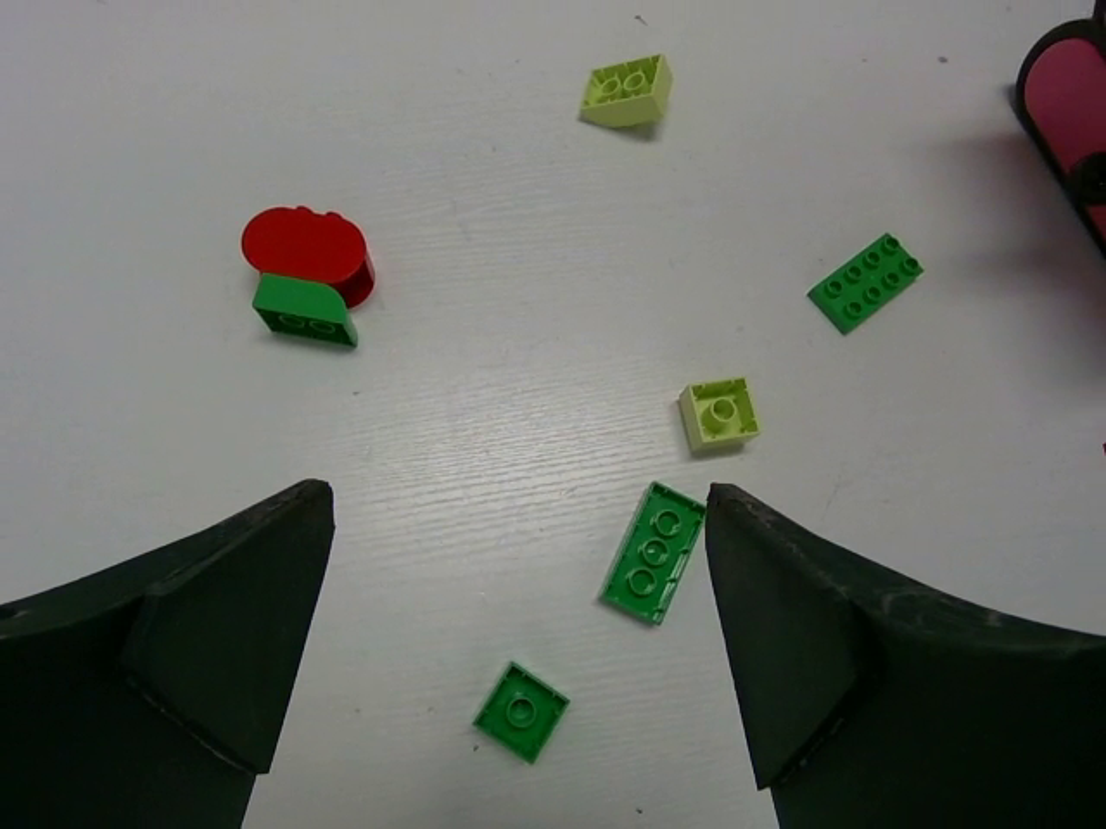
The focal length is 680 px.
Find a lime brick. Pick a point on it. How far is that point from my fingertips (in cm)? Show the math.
Where the fingertips would meet: pixel (515, 497), depth ≈ 14.9 cm
Lime brick: pixel (718, 415), depth ≈ 35.8 cm
Forward = object depth - fingertip depth = 35.8 - 14.9 = 20.9 cm
Right of the fingertips ≈ 9.9 cm
Down from the fingertips ≈ -2.0 cm
Straight-line distance = √(forward² + right² + down²) = √(20.9² + 9.9² + (-2.0)²) = 23.2 cm
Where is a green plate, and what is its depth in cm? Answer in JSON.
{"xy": [652, 550], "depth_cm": 34.0}
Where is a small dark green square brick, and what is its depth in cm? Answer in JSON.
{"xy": [521, 710], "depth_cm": 30.8}
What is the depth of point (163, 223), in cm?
37.6
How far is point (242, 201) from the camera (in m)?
0.38
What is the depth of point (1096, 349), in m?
0.40
